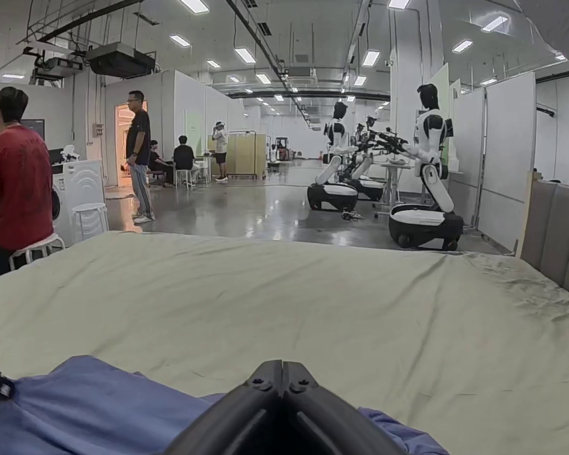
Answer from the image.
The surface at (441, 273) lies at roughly 0.87 meters from the camera.
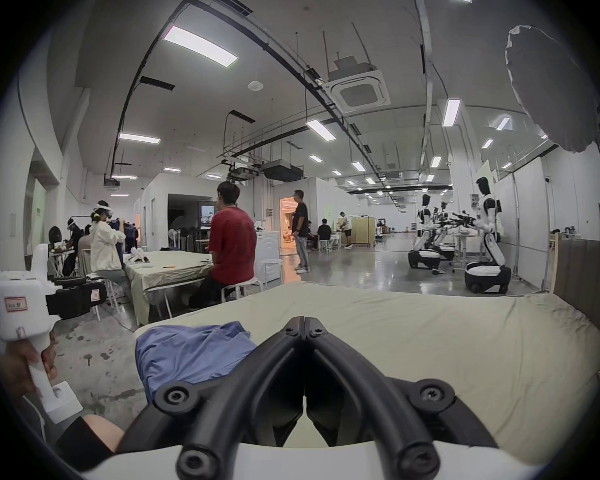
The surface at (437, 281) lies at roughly 2.49 meters from the camera.
